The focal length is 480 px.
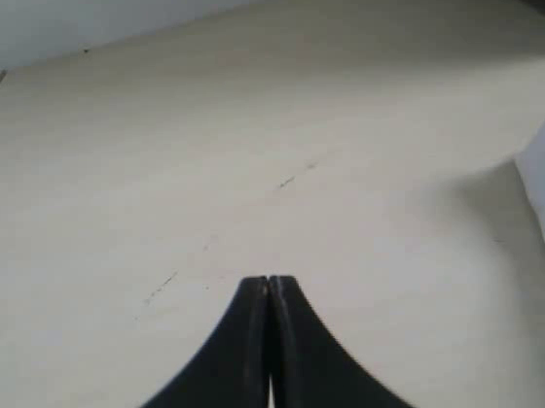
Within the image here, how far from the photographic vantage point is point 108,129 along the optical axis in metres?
0.485

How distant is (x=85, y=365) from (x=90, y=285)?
6.3 cm

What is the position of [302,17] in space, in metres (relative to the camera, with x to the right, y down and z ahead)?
(0.035, -0.222, 0.565)

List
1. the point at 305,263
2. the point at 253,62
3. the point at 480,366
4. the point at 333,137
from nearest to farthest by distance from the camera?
1. the point at 480,366
2. the point at 305,263
3. the point at 333,137
4. the point at 253,62

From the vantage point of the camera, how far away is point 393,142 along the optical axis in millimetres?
377

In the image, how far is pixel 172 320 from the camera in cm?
30.6

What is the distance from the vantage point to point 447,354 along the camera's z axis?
9.99 inches

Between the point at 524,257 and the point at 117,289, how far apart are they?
25.8cm

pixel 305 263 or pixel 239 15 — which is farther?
pixel 239 15

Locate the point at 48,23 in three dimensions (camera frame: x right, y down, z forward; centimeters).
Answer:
(-28.8, -23.2, 60.6)

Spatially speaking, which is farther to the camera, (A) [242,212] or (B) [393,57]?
(B) [393,57]

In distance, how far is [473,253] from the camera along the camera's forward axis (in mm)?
292

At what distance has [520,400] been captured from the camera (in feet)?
0.760

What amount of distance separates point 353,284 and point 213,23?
0.441m

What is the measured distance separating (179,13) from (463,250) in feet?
1.595

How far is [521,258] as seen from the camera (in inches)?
11.13

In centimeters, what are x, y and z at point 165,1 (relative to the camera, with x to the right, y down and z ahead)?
(-13.6, -25.9, 60.3)

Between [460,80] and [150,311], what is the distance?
1.031 feet

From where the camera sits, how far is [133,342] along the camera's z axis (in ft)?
0.986

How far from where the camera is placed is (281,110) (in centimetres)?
44.2

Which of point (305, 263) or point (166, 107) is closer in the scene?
point (305, 263)

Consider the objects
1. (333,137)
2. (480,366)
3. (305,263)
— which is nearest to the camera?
(480,366)

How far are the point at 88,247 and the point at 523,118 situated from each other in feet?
1.127
